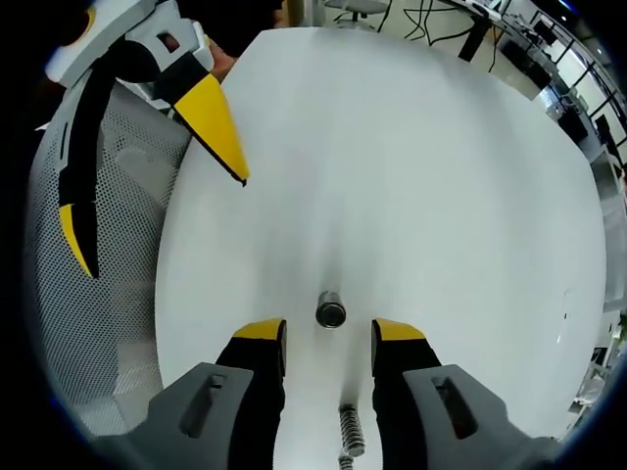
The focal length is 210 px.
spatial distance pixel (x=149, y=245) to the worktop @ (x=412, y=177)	11.0 inches
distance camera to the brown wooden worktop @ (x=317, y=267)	not visible
